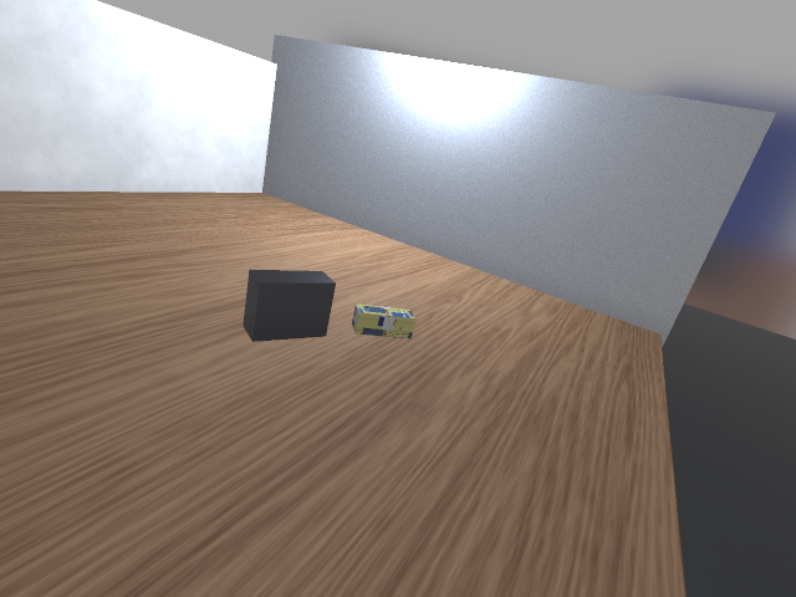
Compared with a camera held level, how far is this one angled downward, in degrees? 20
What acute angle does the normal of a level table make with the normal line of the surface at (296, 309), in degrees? 90
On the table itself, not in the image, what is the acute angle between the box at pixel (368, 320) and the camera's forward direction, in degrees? 71
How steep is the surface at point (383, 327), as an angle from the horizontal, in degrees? 90
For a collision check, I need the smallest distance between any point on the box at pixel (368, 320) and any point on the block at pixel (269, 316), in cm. 4
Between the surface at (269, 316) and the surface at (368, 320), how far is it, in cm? 12
